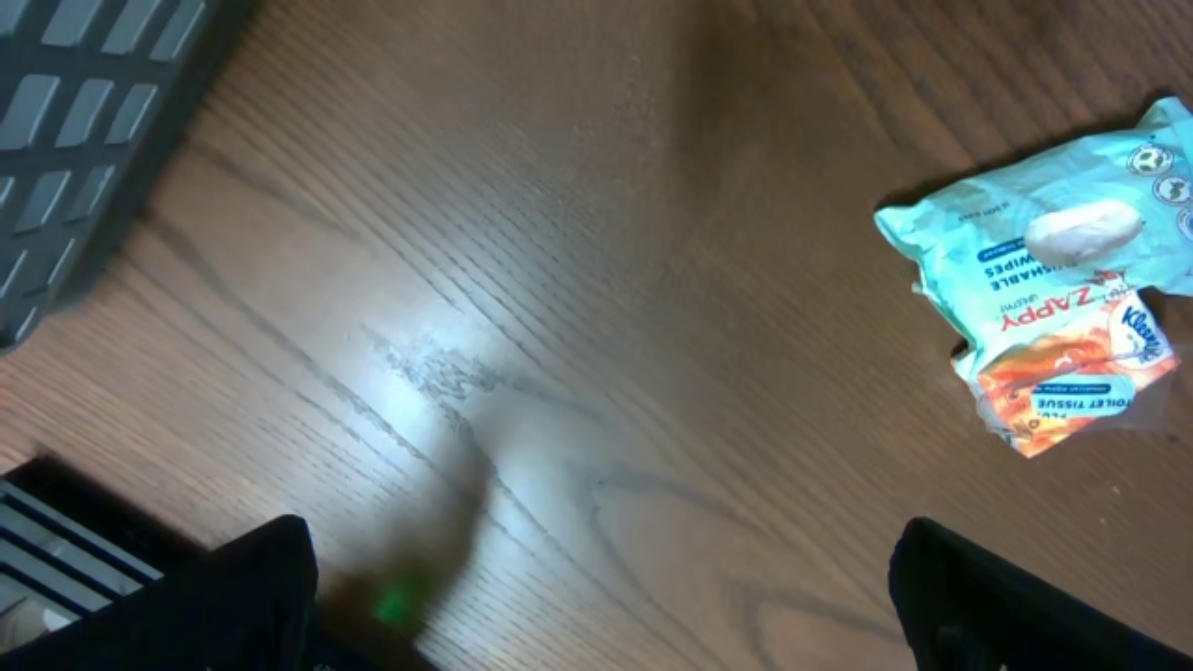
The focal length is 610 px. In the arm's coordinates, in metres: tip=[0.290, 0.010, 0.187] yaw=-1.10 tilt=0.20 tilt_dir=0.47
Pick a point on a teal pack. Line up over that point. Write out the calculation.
Teal pack: at (1111, 178)
Spot straight below the gripper: (602, 301)
Gap right in the picture ≈ 0.207 m
Gap up in the picture ≈ 0.061 m
Picture right, in the arm's axes = (cos(yaw), sin(yaw)) = (cos(-1.10), sin(-1.10)) = (0.454, -0.891)
Picture up, in the arm's axes = (-sin(yaw), cos(yaw)) = (0.891, 0.454)
Move = gap right * picture right + gap up * picture up = 0.207 * (0.454, -0.891) + 0.061 * (0.891, 0.454) = (0.148, -0.157) m
Target = tip + move = (0.290, 0.010) + (0.148, -0.157) = (0.438, -0.147) m
Length of the move = sqrt(0.148^2 + (-0.157)^2) = 0.216 m
Lined up to begin with (within 0.02 m)? 0.216 >= 0.02, so no
